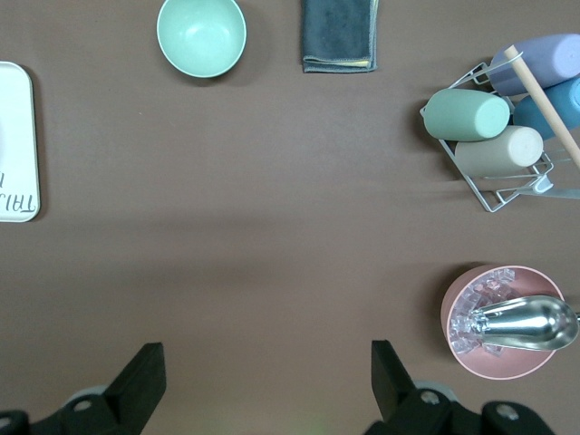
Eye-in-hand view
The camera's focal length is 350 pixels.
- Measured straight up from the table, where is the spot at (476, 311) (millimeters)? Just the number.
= 58
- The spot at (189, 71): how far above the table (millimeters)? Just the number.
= 26
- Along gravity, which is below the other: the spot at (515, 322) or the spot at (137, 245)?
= spot at (137, 245)
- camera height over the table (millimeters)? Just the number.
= 622
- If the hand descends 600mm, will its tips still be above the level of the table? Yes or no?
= no
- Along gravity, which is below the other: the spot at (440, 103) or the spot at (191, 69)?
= spot at (191, 69)
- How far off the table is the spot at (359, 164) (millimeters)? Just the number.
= 0
